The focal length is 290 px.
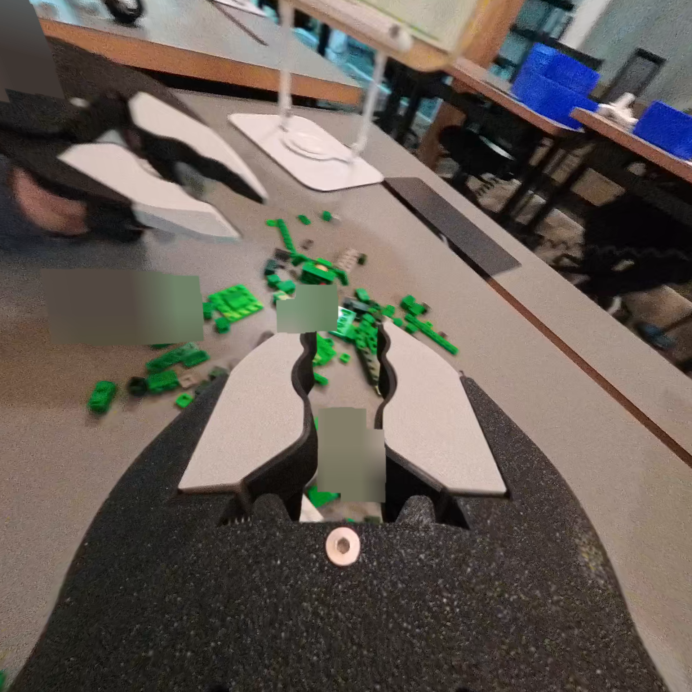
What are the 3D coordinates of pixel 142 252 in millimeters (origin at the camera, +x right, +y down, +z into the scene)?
(-176, -81, 251)

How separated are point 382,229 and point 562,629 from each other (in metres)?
0.405

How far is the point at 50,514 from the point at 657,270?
2111mm

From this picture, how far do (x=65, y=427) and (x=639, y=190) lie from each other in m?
1.738

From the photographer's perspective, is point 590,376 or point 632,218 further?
point 632,218

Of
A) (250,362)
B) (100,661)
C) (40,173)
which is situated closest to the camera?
(100,661)

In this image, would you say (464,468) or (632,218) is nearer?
(464,468)

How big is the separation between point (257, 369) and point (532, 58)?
2103mm

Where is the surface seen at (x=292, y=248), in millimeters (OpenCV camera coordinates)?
(-56, -103, 307)

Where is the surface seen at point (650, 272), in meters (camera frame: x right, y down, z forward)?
(1.520, -0.366, 1.449)

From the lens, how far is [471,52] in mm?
2085

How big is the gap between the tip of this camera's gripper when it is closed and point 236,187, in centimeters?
13.5

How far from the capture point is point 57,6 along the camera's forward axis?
1.285ft

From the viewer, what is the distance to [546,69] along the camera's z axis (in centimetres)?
136.2

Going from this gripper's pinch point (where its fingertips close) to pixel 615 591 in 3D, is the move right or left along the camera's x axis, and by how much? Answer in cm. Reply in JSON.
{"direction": "right", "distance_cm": 4.5}

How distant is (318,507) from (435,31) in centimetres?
47.6

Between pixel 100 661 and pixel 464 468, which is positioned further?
pixel 464 468

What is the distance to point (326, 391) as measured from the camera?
224 millimetres

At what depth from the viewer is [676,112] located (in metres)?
1.069

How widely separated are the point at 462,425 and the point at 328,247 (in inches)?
11.67

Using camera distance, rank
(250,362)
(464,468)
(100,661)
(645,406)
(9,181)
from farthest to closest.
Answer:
(645,406) > (9,181) > (250,362) > (464,468) > (100,661)

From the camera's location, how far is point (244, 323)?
0.239m

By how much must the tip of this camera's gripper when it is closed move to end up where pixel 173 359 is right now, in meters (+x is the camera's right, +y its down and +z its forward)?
(-0.119, 0.019, 0.056)

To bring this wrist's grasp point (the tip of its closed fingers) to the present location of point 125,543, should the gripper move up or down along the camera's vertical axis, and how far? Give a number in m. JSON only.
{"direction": "down", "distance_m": 0.046}

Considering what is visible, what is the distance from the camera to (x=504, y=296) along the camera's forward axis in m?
0.386

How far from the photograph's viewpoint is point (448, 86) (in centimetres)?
154.4

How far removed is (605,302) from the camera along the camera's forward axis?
1.870 metres
